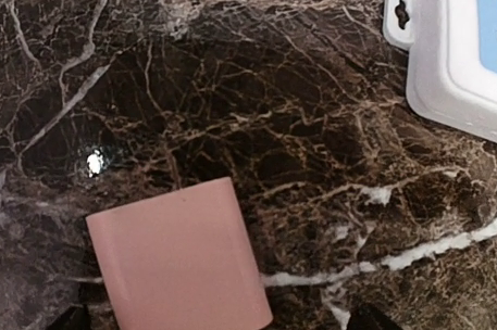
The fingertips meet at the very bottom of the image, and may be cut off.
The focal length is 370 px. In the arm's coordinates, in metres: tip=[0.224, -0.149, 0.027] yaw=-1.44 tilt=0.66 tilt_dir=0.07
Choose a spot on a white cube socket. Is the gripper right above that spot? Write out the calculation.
White cube socket: at (483, 22)
Where the gripper would land: (226, 329)
Gap right in the picture: about 0.091 m
Gap up in the picture: about 0.091 m
Picture right, in the arm's axes = (cos(yaw), sin(yaw)) = (cos(-1.44), sin(-1.44)) = (0.130, -0.991)
Picture up, in the arm's axes = (-sin(yaw), cos(yaw)) = (0.991, 0.130)
Move = gap right * picture right + gap up * picture up = 0.091 * (0.130, -0.991) + 0.091 * (0.991, 0.130) = (0.102, -0.078) m
Goal = tip + move = (0.224, -0.149) + (0.102, -0.078) = (0.326, -0.227) m
Distance to move = sqrt(0.102^2 + (-0.078)^2) = 0.128 m
Lined up (within 0.02 m)? 0.128 >= 0.02, so no
